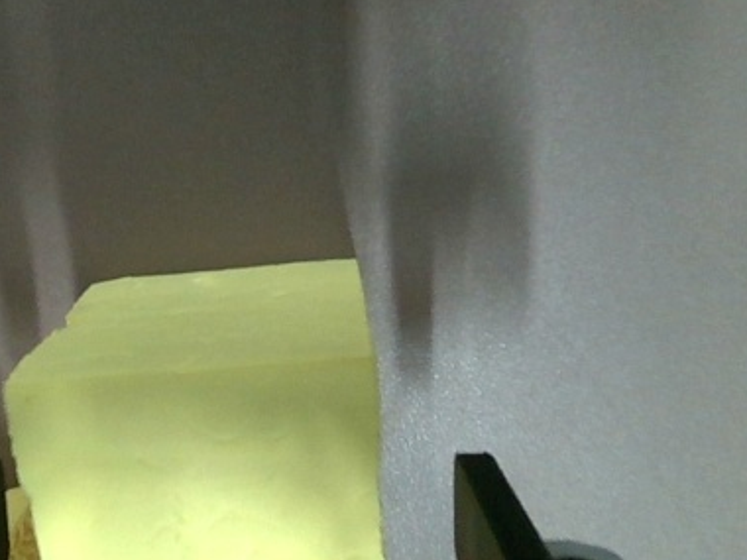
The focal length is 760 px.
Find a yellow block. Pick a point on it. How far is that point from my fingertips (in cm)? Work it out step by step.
Where the fingertips would meet: pixel (231, 464), depth ~ 16.4 cm
Yellow block: pixel (201, 460), depth ~ 12.0 cm
Ahead = object depth - fingertip depth = 12.0 - 16.4 = -4.4 cm
Right of the fingertips ~ -0.2 cm
Down from the fingertips ~ -1.7 cm
Distance = sqrt(ahead**2 + right**2 + down**2) = sqrt((-4.4)**2 + (-0.2)**2 + (-1.7)**2) = 4.7 cm
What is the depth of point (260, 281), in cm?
16.6
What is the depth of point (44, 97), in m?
0.176
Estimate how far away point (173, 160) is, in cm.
17.7
